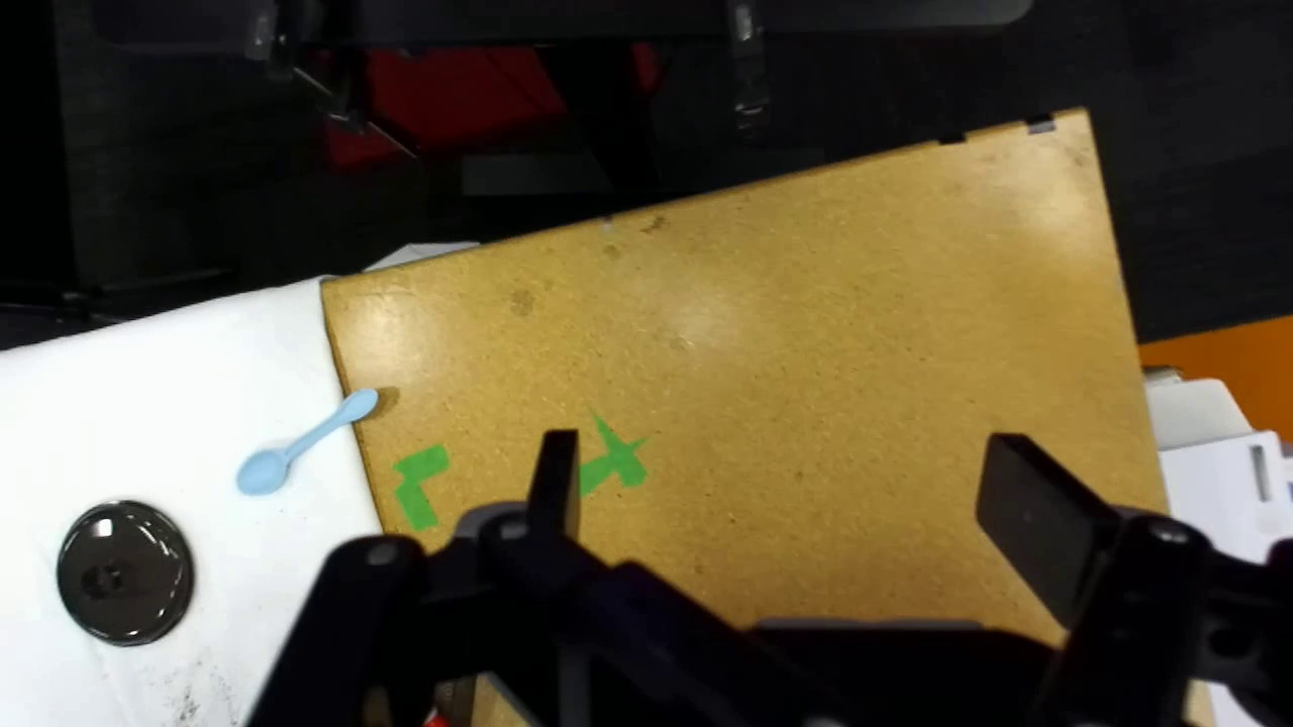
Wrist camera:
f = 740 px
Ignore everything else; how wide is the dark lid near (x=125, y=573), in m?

0.112 m

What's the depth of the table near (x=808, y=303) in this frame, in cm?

55.3 cm

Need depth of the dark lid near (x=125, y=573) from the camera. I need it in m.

0.603 m

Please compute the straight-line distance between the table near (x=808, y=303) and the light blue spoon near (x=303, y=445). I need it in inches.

16.2 in

